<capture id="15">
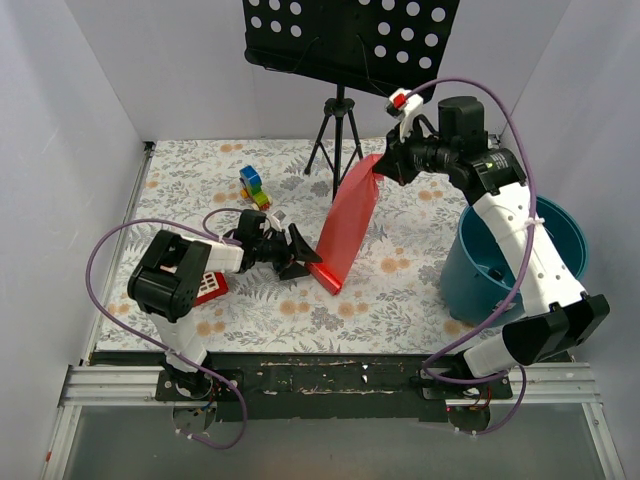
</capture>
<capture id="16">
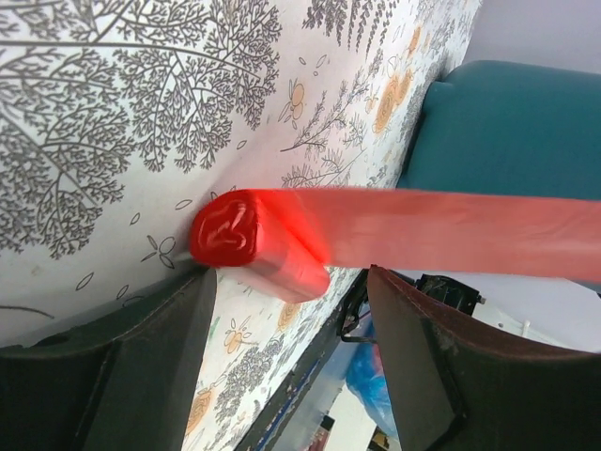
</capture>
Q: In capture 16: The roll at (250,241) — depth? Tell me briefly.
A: It's roughly 12.3cm from the lens.
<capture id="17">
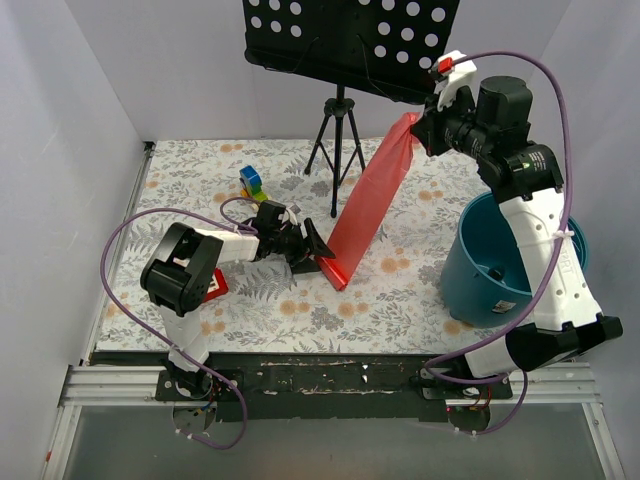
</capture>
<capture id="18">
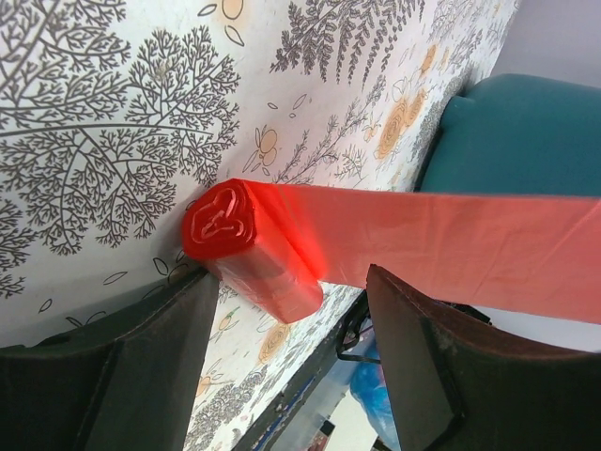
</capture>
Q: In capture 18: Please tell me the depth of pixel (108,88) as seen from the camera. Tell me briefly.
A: Estimated at 8.2cm.
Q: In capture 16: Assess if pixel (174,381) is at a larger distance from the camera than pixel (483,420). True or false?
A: True
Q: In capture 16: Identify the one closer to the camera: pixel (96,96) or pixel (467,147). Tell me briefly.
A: Should be pixel (96,96).
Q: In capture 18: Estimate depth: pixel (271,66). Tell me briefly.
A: That's 12.5cm.
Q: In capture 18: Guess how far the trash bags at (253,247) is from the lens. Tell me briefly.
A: Roughly 12.0cm from the viewpoint.
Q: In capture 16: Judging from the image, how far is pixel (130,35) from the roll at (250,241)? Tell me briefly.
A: About 6.7cm apart.
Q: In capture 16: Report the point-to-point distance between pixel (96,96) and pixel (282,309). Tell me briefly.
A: approx 20.1cm
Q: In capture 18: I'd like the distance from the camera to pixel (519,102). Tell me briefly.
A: It's about 35.1cm away.
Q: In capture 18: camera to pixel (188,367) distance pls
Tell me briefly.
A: The depth is 11.2cm.
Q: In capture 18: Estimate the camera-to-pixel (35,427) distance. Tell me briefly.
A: Roughly 5.1cm.
